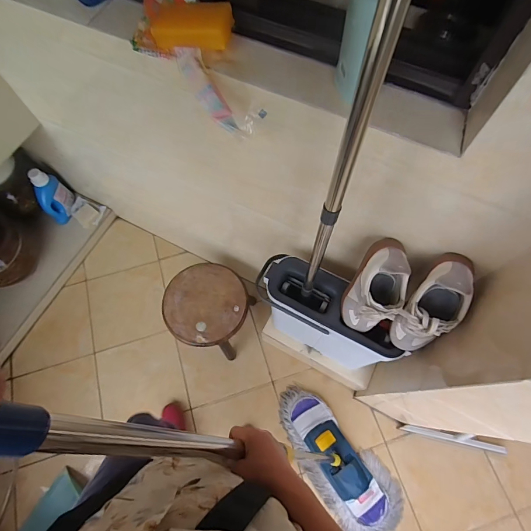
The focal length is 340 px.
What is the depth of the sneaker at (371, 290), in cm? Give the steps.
Opposite edges: (400, 243), (353, 330)
True size across the view ≈ 20.0 cm
Size in the image = √((400 − 353)² + (330 − 243)²) = 99 px
Depth = focal length × true size / size in the image = 340 × 20.0 / 99 = 68.7 cm
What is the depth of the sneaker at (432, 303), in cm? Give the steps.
Opposite edges: (470, 260), (404, 351)
True size across the view ≈ 21.2 cm
Size in the image = √((470 − 404)² + (351 − 260)²) = 112 px
Depth = focal length × true size / size in the image = 340 × 21.2 / 112 = 64.4 cm
